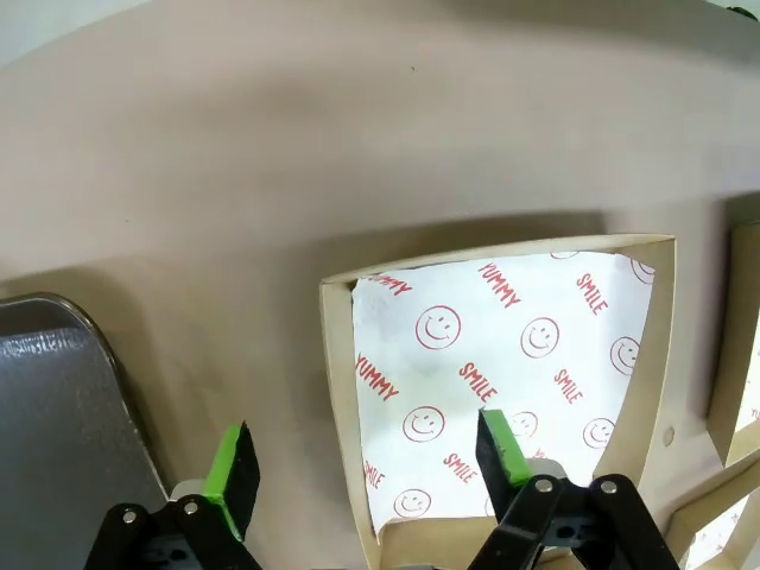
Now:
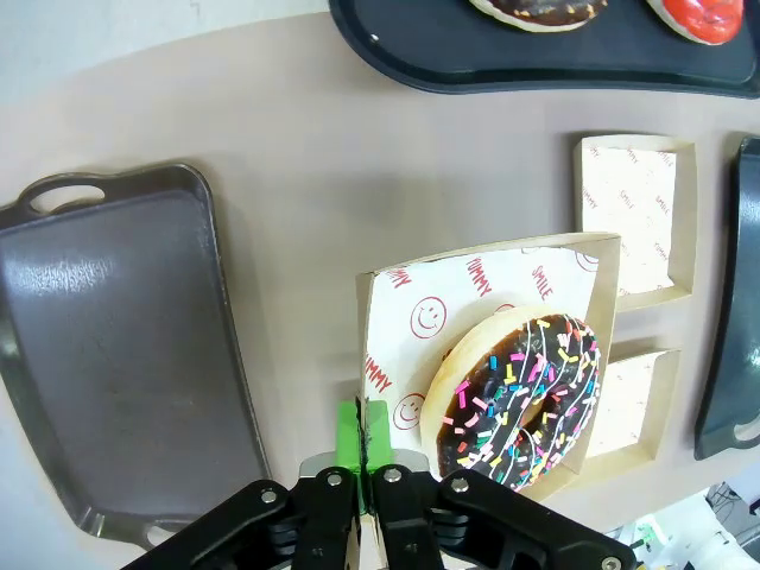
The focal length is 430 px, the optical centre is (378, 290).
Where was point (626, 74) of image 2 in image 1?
out of view
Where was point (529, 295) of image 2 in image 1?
moved
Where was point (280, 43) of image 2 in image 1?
[241, 24]
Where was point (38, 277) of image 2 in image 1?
out of view
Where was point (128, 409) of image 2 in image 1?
out of view
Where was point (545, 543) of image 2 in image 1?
on the gripper
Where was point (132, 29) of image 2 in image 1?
out of view
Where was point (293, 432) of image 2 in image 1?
out of view
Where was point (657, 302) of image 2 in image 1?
out of view
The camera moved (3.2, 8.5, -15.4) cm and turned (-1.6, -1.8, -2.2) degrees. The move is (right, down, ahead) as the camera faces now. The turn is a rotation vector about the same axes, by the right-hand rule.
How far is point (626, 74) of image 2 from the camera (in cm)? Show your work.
Match in image 1: out of view, so can't triangulate
Depth by eye ≈ 29.8 cm
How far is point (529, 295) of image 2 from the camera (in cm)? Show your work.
Match in image 1: it moved, so can't triangulate
Depth by eye ≈ 16.8 cm
